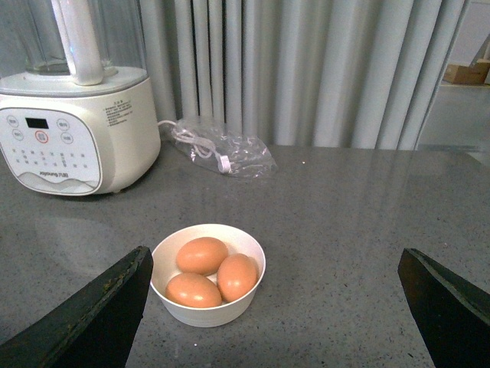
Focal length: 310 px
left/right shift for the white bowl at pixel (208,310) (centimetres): 4.1 left
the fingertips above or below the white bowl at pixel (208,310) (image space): above
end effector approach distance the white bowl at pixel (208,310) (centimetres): 10.1
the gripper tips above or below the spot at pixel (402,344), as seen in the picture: above
